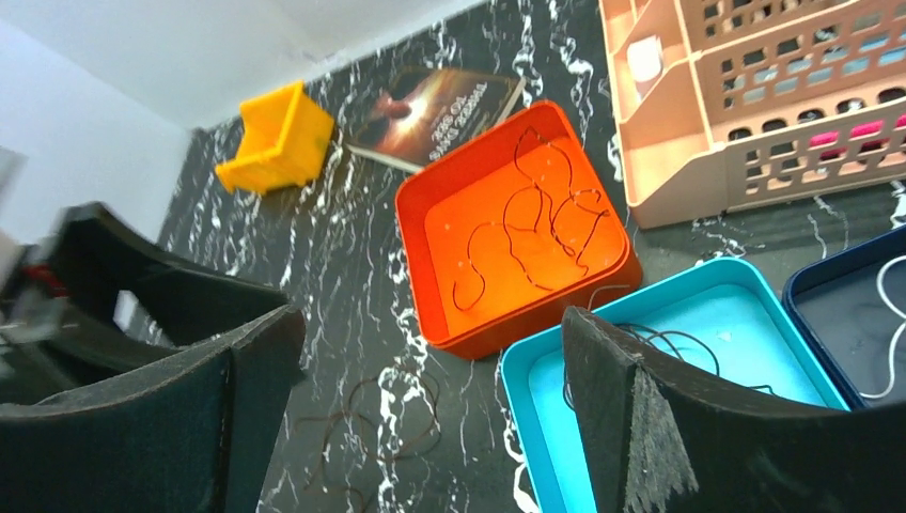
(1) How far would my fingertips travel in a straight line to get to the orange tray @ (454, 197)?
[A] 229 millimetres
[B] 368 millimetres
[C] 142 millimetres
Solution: [B] 368 millimetres
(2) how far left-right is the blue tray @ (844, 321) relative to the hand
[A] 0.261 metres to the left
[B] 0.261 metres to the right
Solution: [B] 0.261 metres to the right
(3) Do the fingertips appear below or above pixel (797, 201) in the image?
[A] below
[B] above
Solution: [A] below
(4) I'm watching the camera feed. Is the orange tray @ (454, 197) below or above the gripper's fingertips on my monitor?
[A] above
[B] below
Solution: [A] above
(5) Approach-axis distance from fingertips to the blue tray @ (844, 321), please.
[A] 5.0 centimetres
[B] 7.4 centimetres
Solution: [B] 7.4 centimetres
